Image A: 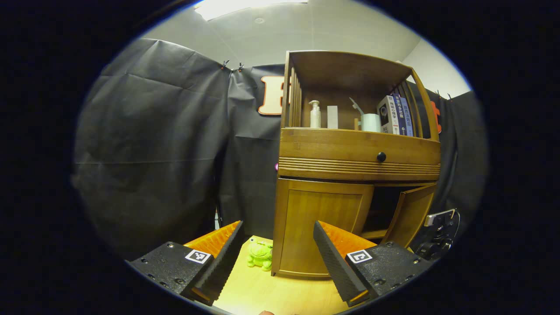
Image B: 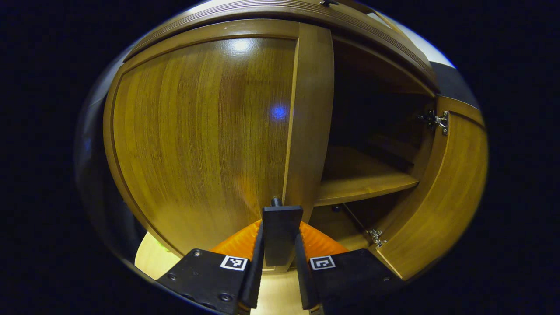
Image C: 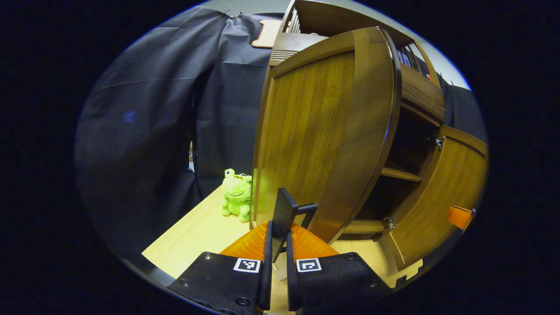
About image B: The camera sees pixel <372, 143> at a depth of 342 mm.
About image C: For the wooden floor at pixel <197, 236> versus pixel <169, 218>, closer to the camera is the wooden floor at pixel <197, 236>.
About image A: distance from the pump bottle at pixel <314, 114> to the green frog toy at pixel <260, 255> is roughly 750 mm
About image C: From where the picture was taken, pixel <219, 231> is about 409 mm away.
